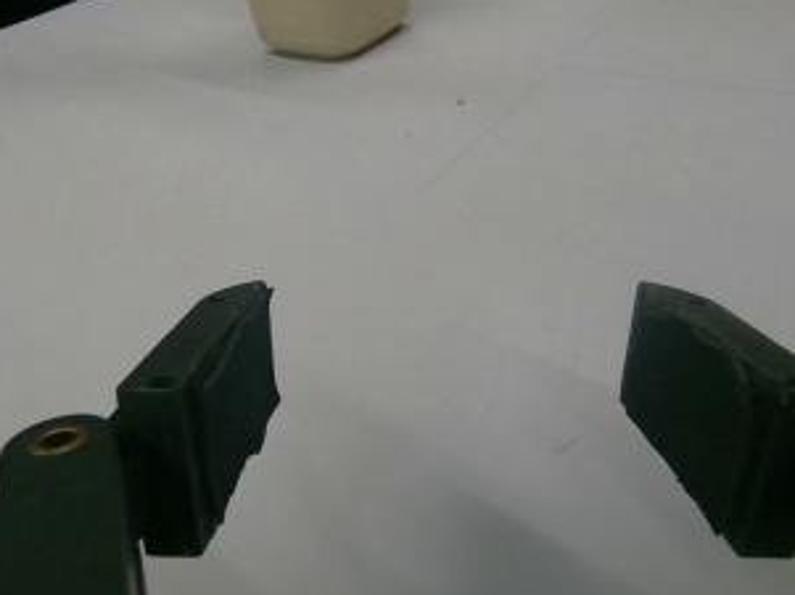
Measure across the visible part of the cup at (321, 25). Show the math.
Physical size ≈ 9.1 cm
Edge pixels: (254, 25), (402, 25)
Size in pixels = 402 − 254 = 148 px
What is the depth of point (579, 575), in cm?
11.6
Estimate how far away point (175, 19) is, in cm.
45.7
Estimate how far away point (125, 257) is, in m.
0.22
